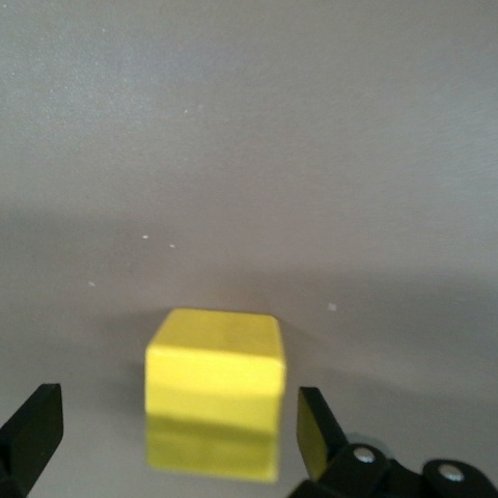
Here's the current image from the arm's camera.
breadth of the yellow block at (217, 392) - 1.9 inches
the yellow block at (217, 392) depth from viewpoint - 5.6 inches
